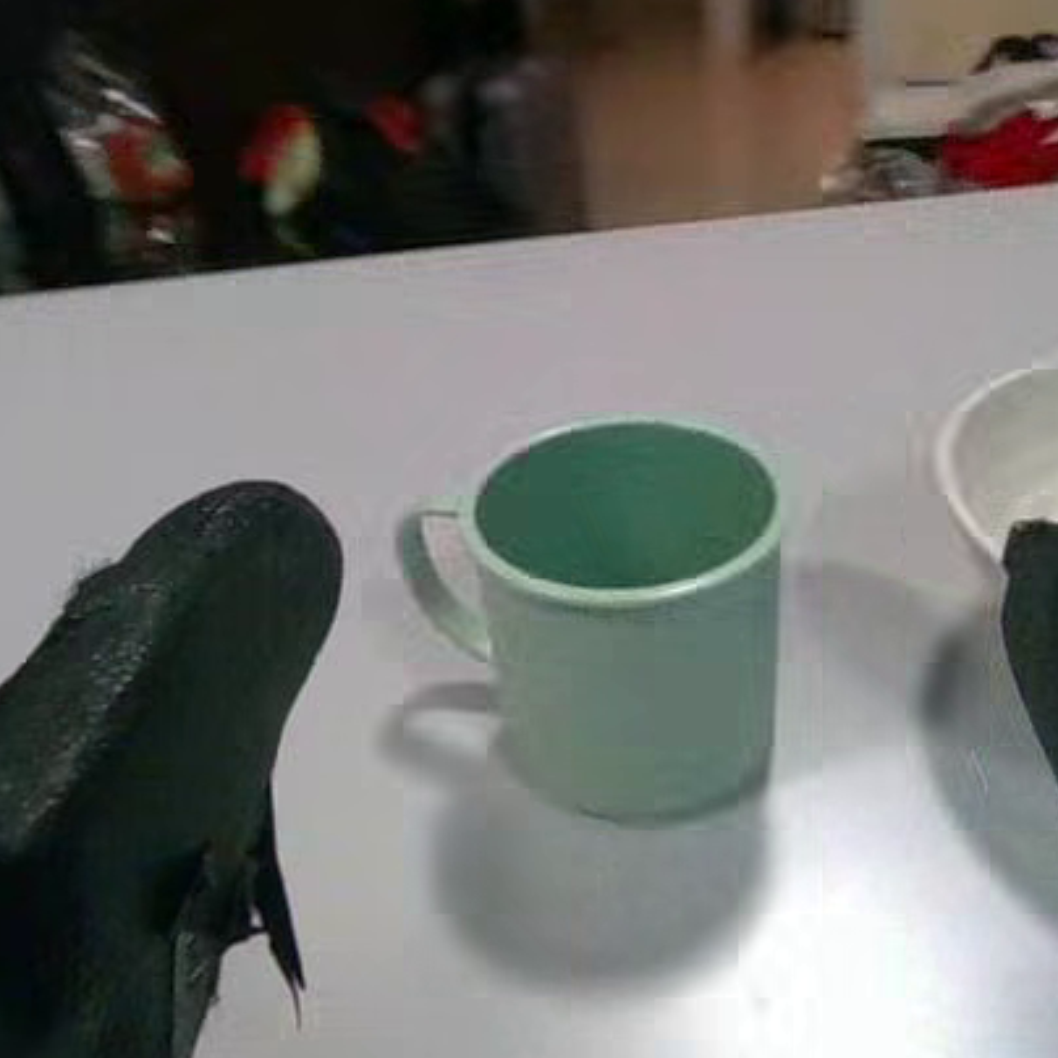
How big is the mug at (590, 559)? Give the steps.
True size ~ 10.6 cm
Edge pixels: (590, 422), (590, 813)
Apparent size = 813 - 422 = 391 px
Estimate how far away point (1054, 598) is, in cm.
9.0
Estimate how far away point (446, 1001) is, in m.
0.252
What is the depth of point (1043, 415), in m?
0.337
